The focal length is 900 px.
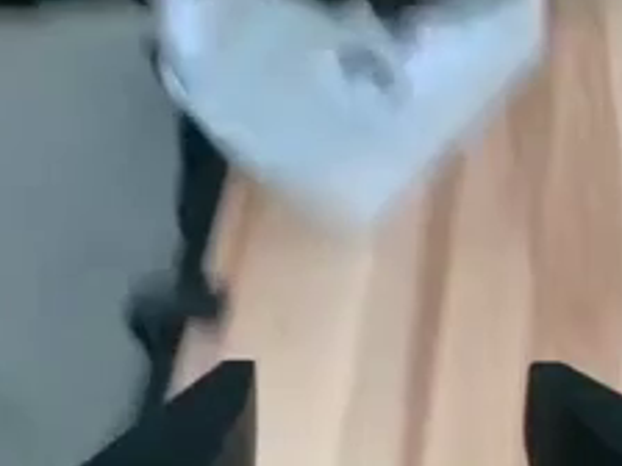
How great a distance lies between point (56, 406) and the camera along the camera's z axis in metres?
1.448

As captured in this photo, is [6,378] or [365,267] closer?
[365,267]

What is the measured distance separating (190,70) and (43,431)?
107.5 cm

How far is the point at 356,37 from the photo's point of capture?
1.748 ft

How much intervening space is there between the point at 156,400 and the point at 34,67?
1.602 meters

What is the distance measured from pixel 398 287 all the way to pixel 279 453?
0.108 m

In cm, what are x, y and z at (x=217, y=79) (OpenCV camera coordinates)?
(-5.3, -8.7, 51.2)

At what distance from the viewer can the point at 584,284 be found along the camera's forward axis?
0.451 metres

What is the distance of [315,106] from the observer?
1.750 feet

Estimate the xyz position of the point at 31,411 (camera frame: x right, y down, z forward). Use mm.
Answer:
(-456, 293, 1459)

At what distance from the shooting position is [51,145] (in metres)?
1.789

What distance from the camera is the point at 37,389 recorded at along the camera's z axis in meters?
1.476

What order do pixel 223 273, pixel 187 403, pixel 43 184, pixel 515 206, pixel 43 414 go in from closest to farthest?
pixel 187 403 → pixel 515 206 → pixel 223 273 → pixel 43 414 → pixel 43 184

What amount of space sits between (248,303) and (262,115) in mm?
106

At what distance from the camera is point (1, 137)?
185.2 centimetres

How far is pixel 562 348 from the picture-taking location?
1.432ft

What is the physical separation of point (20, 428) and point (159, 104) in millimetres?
673

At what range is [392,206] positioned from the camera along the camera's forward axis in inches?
20.04

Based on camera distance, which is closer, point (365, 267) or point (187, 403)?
point (187, 403)

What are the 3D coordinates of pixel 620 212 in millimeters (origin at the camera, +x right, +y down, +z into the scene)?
(160, -11, 466)

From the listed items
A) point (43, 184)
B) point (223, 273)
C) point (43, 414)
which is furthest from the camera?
point (43, 184)

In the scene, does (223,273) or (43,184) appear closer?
(223,273)

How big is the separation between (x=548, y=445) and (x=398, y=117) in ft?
1.239
